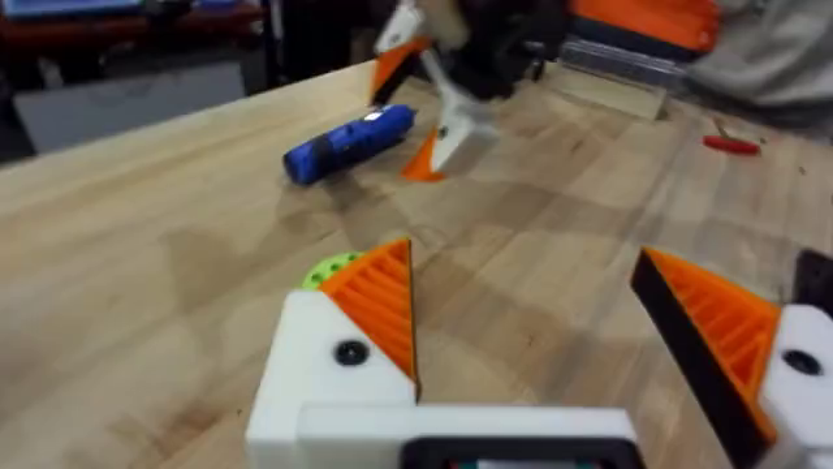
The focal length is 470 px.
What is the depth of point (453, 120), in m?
0.39
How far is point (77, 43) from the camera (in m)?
1.20
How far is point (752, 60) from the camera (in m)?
0.77
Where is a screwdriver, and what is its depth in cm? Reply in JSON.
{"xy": [348, 141], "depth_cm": 53.9}
